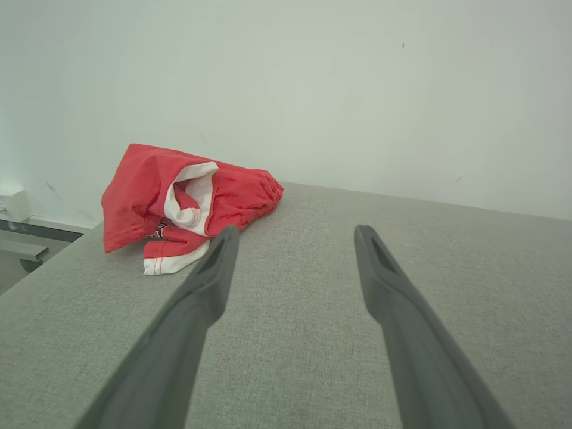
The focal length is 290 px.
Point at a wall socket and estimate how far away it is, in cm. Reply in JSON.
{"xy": [9, 202], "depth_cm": 79.3}
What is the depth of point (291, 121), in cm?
62.7
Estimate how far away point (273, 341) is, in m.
0.230
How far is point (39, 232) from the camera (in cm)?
84.8
